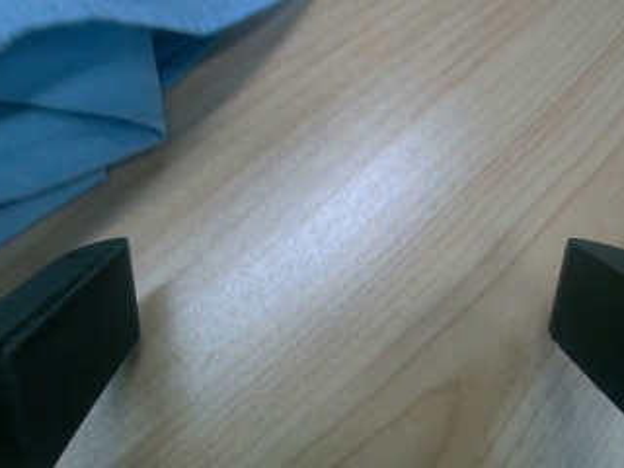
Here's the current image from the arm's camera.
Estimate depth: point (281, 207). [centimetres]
11.6
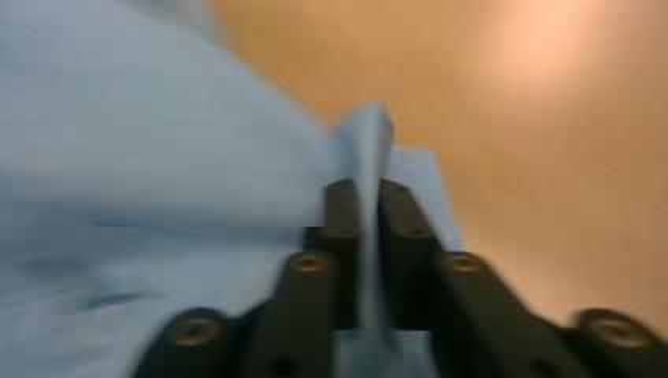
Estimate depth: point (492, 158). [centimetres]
18.7
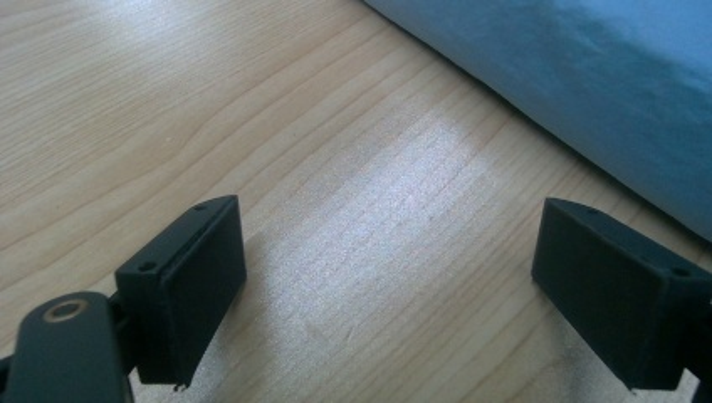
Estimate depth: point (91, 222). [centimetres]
11.0
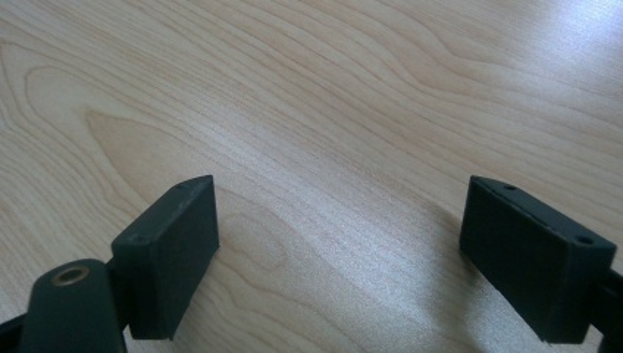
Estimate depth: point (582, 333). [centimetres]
6.3
